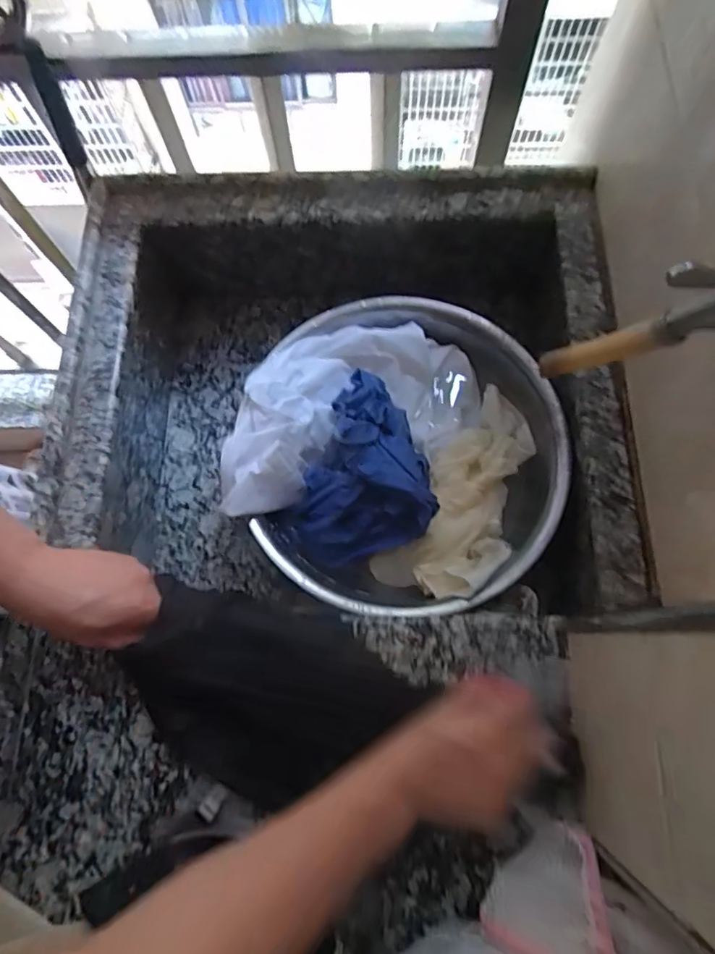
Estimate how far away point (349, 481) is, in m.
0.537
